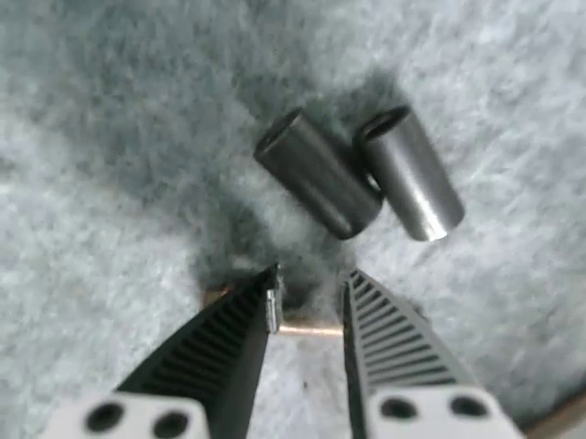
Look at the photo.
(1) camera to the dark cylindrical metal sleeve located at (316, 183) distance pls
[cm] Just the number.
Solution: 11.0
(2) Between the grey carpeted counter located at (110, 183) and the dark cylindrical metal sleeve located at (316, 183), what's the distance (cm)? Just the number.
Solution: 5.7
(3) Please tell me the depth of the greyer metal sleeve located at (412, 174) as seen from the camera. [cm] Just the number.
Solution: 11.2
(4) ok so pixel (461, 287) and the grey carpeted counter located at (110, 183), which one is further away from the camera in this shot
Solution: pixel (461, 287)
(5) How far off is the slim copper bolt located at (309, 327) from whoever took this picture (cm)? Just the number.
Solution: 13.4
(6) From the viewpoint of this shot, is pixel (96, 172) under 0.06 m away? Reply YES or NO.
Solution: NO
